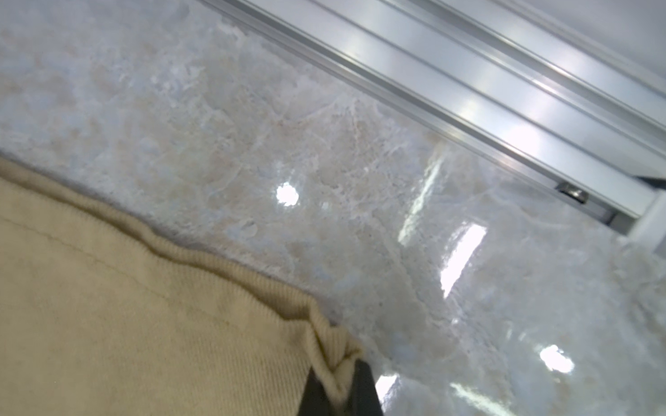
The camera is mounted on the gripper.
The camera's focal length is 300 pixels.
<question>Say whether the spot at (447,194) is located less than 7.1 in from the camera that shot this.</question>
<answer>yes</answer>
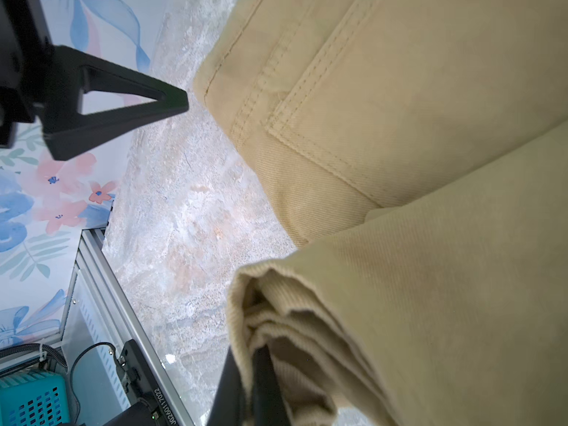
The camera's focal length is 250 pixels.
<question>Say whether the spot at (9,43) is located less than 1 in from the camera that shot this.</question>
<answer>no</answer>
